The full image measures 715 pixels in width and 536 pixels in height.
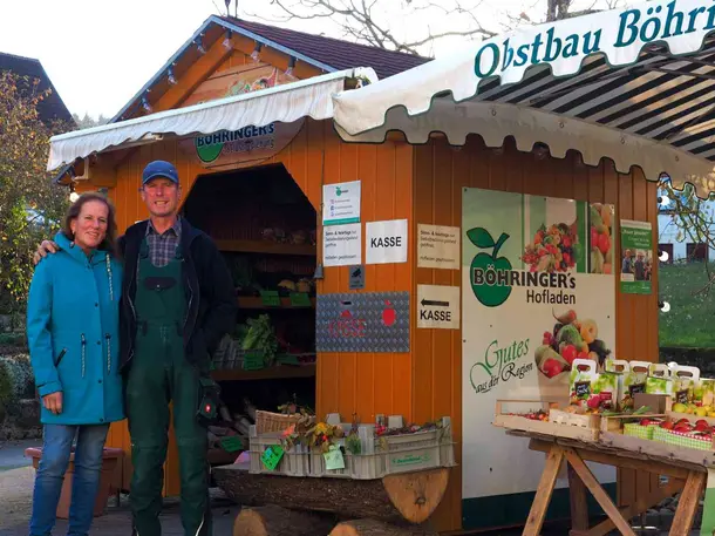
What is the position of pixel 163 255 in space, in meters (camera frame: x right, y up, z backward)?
(-1.11, 0.07, -6.03)

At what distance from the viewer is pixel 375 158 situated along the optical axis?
6.72 meters

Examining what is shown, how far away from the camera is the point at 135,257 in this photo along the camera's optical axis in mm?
5996

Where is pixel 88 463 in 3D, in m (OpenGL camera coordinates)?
(-1.47, -1.07, -5.77)

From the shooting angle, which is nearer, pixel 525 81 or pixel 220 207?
pixel 525 81

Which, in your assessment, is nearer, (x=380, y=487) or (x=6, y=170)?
(x=380, y=487)

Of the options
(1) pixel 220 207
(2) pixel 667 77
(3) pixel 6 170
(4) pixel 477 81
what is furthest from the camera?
(3) pixel 6 170

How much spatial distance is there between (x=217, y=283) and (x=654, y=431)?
8.34ft

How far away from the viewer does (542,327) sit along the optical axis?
23.9 feet

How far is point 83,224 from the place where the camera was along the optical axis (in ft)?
19.3

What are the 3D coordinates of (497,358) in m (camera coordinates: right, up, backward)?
(0.93, -0.60, -6.99)

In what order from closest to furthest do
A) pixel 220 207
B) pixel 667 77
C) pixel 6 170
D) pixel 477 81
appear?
1. pixel 477 81
2. pixel 667 77
3. pixel 220 207
4. pixel 6 170

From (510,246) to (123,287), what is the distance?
2633mm

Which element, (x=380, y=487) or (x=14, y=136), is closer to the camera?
(x=380, y=487)

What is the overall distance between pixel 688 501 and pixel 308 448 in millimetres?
2152

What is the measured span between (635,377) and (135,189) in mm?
4516

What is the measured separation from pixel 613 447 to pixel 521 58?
2095 millimetres

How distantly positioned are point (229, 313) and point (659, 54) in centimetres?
276

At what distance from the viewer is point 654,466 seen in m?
5.53

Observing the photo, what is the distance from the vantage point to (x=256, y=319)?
8.99 meters

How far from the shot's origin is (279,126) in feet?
24.3

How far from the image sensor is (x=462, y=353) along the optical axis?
677cm

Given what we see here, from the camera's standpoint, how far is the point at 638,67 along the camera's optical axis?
572 centimetres
